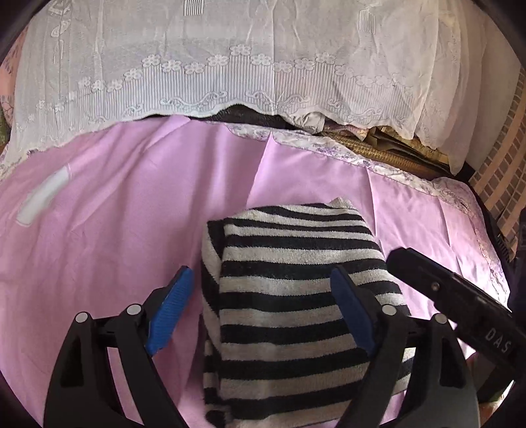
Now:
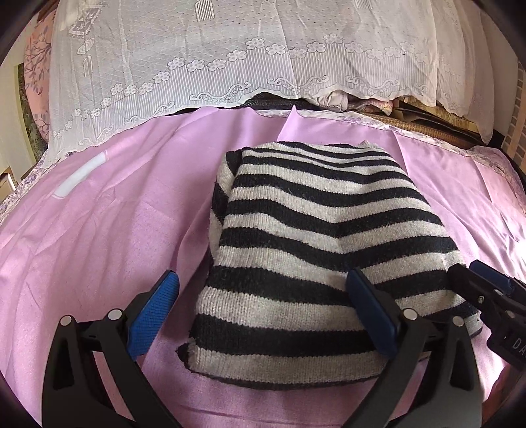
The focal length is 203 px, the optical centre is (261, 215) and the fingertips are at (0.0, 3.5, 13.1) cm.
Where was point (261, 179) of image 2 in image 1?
[247, 267]
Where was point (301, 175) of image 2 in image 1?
[283, 253]
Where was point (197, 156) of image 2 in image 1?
[170, 192]
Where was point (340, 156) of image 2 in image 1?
[316, 219]
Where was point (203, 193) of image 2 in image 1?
[184, 247]
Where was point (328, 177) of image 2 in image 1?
[309, 248]
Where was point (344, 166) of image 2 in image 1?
[322, 230]
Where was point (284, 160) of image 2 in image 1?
[265, 238]
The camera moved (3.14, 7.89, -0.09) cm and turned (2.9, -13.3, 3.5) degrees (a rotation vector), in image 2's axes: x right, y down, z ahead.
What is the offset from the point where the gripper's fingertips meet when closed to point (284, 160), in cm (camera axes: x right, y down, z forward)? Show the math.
Match in image 1: (265, 238)
Lens distortion: small
Without the rotation = (265, 238) rotated by (-2.9, 13.3, -3.5) degrees = (315, 248)
Disparity in y = 248 - 160 = 88 px
Pixels from centre = 248 - 215 = 33 px
Depth = (focal length * move down - pixels from centre * move ahead) / disparity = (203 * 7.89 - 33 * (-0.09)) / 88 = (1601.67 - (-2.97)) / 88 = 1604.64 / 88 = 18.2 cm
Right of the camera ~ 2.1 cm
Down from the camera ~ -5.1 cm
Offset = (right, down, depth) - fingertips = (2.1, -5.1, 18.2) - (0.0, 3.5, 13.1) = (2.1, -8.6, 5.1) cm
Is that point where the fingertips would close? no
